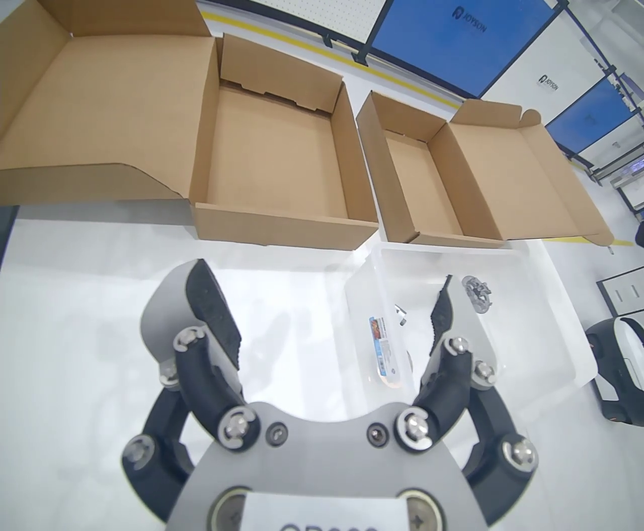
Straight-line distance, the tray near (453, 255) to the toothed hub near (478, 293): 0.126 m.
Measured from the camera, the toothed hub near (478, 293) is 0.382 m away.
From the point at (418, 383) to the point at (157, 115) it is 0.461 m.
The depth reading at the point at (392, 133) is 0.522 m.
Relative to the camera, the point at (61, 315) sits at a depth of 0.208 m.
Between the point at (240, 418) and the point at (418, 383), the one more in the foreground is the point at (240, 418).
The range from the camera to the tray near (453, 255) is 0.308 m.
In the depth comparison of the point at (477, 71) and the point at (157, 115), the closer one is the point at (157, 115).
